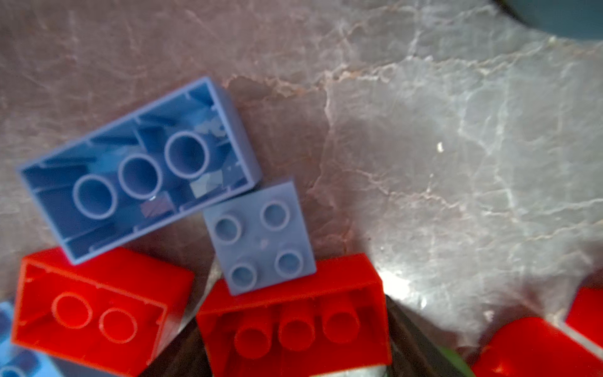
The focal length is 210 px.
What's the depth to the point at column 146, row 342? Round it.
The depth is 8 cm.

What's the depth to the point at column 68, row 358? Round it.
The depth is 7 cm.

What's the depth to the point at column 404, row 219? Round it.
The depth is 9 cm.

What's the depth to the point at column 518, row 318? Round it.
The depth is 10 cm.

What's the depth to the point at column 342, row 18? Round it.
The depth is 8 cm.

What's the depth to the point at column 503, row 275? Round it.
The depth is 10 cm.

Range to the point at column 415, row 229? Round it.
Somewhere near 9 cm.

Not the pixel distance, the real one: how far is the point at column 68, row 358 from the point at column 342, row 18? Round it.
Around 15 cm.

